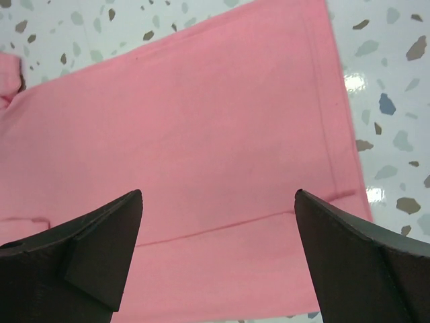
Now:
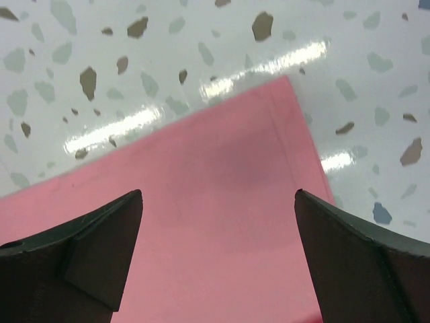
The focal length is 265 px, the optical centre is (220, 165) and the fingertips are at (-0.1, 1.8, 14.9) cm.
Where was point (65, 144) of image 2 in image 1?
[138, 27]
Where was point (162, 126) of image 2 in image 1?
[214, 15]
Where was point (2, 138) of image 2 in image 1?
[92, 21]
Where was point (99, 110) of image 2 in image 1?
[170, 2]
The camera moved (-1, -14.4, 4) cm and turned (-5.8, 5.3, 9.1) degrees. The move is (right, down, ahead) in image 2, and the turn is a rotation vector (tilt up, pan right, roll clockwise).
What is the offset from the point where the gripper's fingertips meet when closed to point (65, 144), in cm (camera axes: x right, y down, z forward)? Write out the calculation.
In image 1: (138, 27)
Lens distortion: small
Corrected for the turn = (138, 27) rotated by (5.8, -5.3, -9.1) degrees = (79, 3)
Parallax in y = 3 - 144 = -141 px
Pixels from centre = 3 - 165 = -162 px
Depth = (focal length * move down - pixels from centre * move ahead) / parallax = (265 * (-14.4) - (-162) * 4) / (-141) = (-3816 - (-648)) / (-141) = -3168 / (-141) = 22.5 cm
Right of the camera = (x - centre x) * depth / focal length = (65 - 220) * 22.5 / 265 = -13.2 cm
Down from the camera = (y - centre y) * depth / focal length = (144 - 165) * 22.5 / 265 = -1.8 cm
Offset = (right, down, depth) - fingertips = (-13.2, -1.8, 22.5) - (-0.1, 1.8, 14.9) = (-13.1, -3.6, 7.6) cm
Between the fingers? no
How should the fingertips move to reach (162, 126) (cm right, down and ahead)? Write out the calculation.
In image 1: (214, 15)
Lens distortion: small
Corrected for the turn = (214, 15) rotated by (5.8, -5.3, -9.1) degrees = (160, -19)
Parallax in y = -19 - 126 = -145 px
Pixels from centre = -19 - 165 = -184 px
Depth = (focal length * move down - pixels from centre * move ahead) / parallax = (265 * (-14.4) - (-184) * 4) / (-145) = (-3816 - (-736)) / (-145) = -3080 / (-145) = 21.2 cm
Right of the camera = (x - centre x) * depth / focal length = (162 - 220) * 21.2 / 265 = -4.6 cm
Down from the camera = (y - centre y) * depth / focal length = (126 - 165) * 21.2 / 265 = -3.1 cm
Offset = (right, down, depth) - fingertips = (-4.6, -3.1, 21.2) - (-0.1, 1.8, 14.9) = (-4.5, -4.9, 6.3) cm
Between the fingers? no
